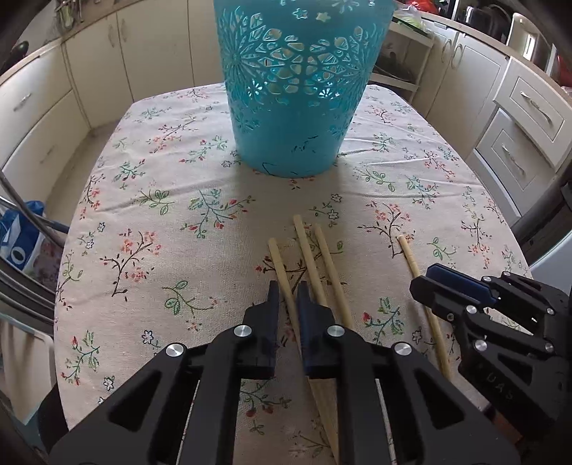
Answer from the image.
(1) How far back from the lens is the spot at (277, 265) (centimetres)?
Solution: The spot at (277, 265) sits about 14.0 cm away.
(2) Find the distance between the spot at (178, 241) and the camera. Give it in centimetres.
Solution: The spot at (178, 241) sits about 14.3 cm away.
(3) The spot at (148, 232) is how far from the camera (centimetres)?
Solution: Around 14.3 cm.
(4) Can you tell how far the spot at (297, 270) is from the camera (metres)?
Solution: Approximately 0.139 m.
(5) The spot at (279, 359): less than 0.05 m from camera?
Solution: No.
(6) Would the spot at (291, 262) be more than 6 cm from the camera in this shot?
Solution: Yes.
